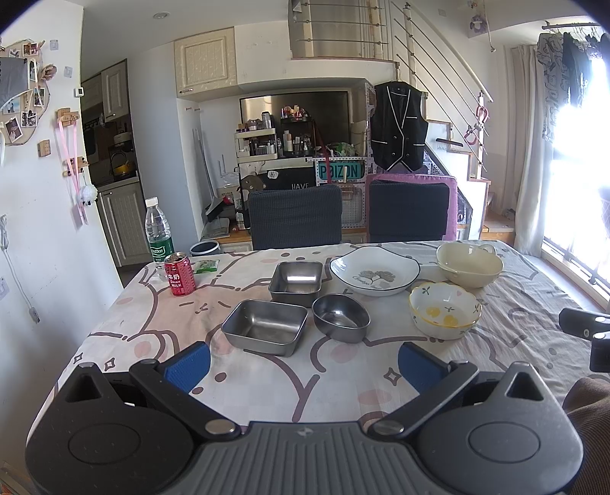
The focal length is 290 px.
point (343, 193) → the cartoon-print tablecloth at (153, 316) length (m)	1.90
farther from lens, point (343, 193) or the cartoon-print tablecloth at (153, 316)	point (343, 193)
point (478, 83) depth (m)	1.69
